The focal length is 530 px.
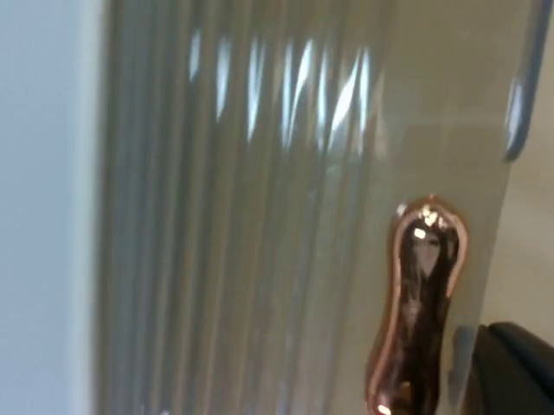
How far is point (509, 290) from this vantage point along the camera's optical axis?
1.073 ft

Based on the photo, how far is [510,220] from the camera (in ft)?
1.079

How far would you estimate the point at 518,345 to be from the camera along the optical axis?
0.105 meters

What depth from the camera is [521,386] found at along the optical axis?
0.089 meters

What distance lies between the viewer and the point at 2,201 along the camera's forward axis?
264mm

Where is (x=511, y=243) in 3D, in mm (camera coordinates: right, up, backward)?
(141, -16, -328)

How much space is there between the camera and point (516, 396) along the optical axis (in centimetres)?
8.6

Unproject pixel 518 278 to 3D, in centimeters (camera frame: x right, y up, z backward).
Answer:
(14.3, -3.7, -32.2)

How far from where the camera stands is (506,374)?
9.3 cm

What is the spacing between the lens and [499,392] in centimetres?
8.8

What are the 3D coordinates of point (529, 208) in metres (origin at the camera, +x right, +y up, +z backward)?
(0.148, 0.005, -0.318)

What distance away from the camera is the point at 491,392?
3.50 inches
